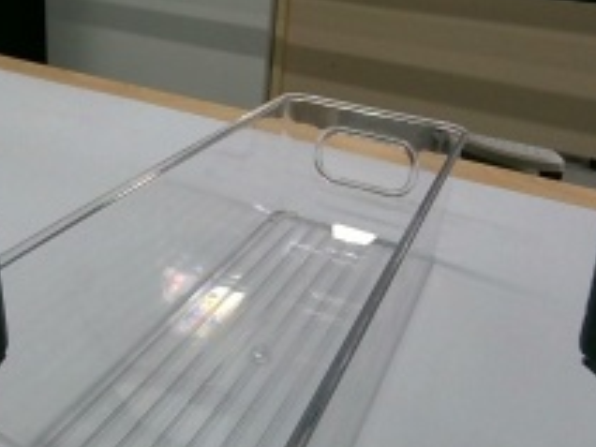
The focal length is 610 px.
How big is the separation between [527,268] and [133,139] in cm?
28.2

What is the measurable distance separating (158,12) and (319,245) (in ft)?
4.88

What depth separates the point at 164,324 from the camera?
0.855 ft

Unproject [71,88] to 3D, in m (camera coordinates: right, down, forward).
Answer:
(-0.208, -0.124, 0.536)

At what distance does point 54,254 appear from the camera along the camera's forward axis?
0.19 metres

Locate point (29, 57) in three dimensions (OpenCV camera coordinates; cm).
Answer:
(-73.5, -45.3, 158.3)

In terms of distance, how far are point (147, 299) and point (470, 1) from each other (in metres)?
1.29

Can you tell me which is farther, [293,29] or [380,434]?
[293,29]

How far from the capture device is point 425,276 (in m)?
0.31

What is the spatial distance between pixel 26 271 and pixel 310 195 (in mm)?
200

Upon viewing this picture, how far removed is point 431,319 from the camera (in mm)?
289

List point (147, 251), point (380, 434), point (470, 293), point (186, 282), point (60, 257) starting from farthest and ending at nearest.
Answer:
1. point (470, 293)
2. point (186, 282)
3. point (147, 251)
4. point (380, 434)
5. point (60, 257)

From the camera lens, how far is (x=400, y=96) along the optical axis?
59.73 inches

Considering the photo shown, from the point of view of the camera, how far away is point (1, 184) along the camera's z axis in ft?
1.18

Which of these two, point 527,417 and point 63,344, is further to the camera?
point 527,417

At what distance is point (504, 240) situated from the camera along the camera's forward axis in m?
0.37

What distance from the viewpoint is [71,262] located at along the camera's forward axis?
19.9cm
